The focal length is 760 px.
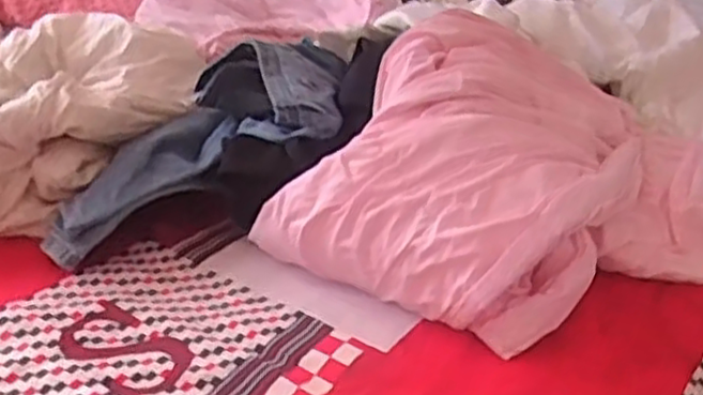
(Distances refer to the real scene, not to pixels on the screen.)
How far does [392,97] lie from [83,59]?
0.538 metres

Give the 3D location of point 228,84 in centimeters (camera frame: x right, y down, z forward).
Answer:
(-16.4, -15.5, 112.7)

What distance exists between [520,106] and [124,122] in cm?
52.5

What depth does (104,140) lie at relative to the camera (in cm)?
108.3

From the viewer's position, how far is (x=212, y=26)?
53.95 inches

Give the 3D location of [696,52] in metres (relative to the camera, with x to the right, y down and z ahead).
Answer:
(0.574, -0.243, 1.220)

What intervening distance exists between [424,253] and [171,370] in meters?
0.296

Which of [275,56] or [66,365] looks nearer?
[66,365]

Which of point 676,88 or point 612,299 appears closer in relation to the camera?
point 612,299

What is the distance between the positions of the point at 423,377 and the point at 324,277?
20.6cm

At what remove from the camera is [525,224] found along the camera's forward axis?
2.538 ft

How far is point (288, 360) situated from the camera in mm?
835

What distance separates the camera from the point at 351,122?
0.987 meters

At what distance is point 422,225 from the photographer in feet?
2.682

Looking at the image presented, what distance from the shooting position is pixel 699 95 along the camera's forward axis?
1.189 metres

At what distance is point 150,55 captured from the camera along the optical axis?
3.932 feet

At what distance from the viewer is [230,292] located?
957 mm

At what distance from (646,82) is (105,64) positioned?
820 mm

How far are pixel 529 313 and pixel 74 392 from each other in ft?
1.563

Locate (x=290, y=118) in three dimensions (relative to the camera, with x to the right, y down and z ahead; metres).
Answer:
(-0.069, -0.095, 0.971)

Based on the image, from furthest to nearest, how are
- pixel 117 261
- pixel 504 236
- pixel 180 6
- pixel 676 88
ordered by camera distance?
pixel 180 6 > pixel 676 88 > pixel 117 261 > pixel 504 236

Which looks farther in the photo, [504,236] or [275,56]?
[275,56]

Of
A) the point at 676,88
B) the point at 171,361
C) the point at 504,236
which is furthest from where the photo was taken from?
the point at 676,88
